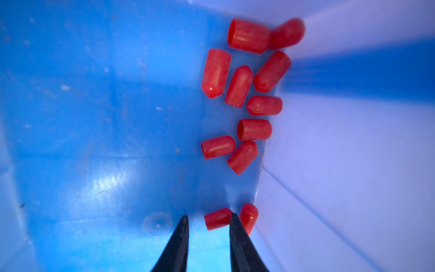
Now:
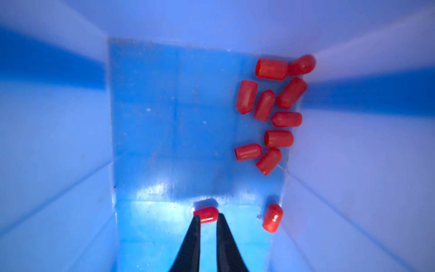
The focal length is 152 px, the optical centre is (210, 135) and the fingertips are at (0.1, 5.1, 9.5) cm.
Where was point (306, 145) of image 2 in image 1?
[286, 137]
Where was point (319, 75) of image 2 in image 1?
[305, 48]
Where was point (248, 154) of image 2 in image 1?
[219, 150]
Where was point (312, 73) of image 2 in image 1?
[298, 45]
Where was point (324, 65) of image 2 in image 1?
[312, 35]
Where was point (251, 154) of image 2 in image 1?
[221, 149]
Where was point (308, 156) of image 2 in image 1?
[288, 151]
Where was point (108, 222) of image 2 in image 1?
[18, 253]
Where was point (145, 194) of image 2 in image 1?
[75, 211]
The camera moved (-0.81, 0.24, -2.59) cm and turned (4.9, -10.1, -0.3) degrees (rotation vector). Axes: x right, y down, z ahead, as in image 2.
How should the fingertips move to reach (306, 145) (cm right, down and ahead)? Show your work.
Same point in image 1: (286, 137)
Lens distortion: small
With the camera's turn undone = (286, 137) rotated by (-4.9, 10.1, 0.3) degrees = (324, 152)
Parallax in x = 324 - 306 = 18 px
Pixels from centre = 324 - 210 = 114 px
Depth = (focal length * move right - pixels from centre * move ahead) / parallax = (152 * (-0.81) - 114 * (-2.59)) / 18 = (-123.12 - (-295.26)) / 18 = 172.14 / 18 = 9.6 cm
Right of the camera = (x - centre x) * depth / focal length = (306 - 210) * 9.6 / 152 = 6.1 cm
Down from the camera = (y - centre y) * depth / focal length = (145 - 135) * 9.6 / 152 = 0.6 cm
Offset = (right, down, depth) - fingertips = (6.1, 0.6, 9.6) - (0.1, 5.1, 9.5) = (6.0, -4.5, 0.1) cm
Is that point where the fingertips would close? no
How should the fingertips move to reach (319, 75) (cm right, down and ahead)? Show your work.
Same point in image 1: (305, 48)
Lens distortion: small
With the camera's turn undone = (305, 48) rotated by (-4.9, 10.1, 0.3) degrees = (342, 55)
Parallax in x = 342 - 319 = 23 px
Pixels from centre = 342 - 210 = 132 px
Depth = (focal length * move right - pixels from centre * move ahead) / parallax = (152 * (-0.81) - 132 * (-2.59)) / 23 = (-123.12 - (-341.88)) / 23 = 218.76 / 23 = 9.5 cm
Right of the camera ≈ 6.8 cm
Down from the camera ≈ -3.5 cm
Offset = (right, down, depth) - fingertips = (6.8, -3.5, 9.5) - (0.1, 5.1, 9.5) = (6.7, -8.6, 0.0) cm
Is that point where the fingertips would close? no
